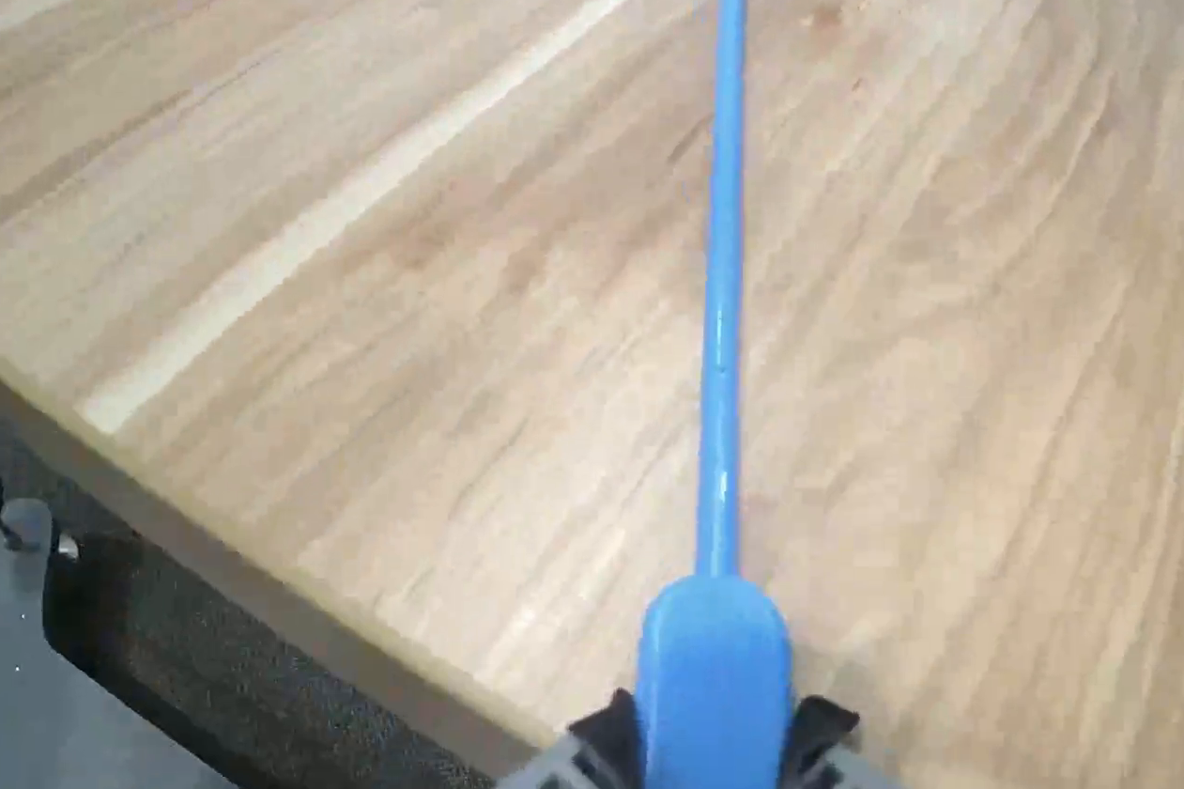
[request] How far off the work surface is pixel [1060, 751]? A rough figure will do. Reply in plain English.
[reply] Measured up from the work surface, pixel [1060, 751] is at 0 cm.
